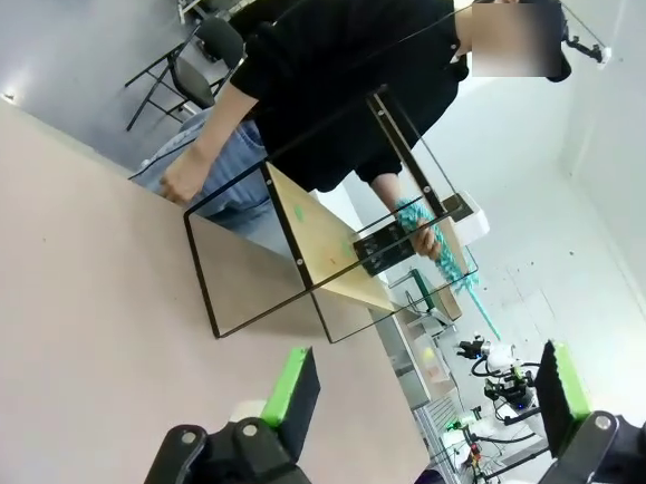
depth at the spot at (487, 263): 113 in
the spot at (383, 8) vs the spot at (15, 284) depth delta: 13 in
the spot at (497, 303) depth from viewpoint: 108 in
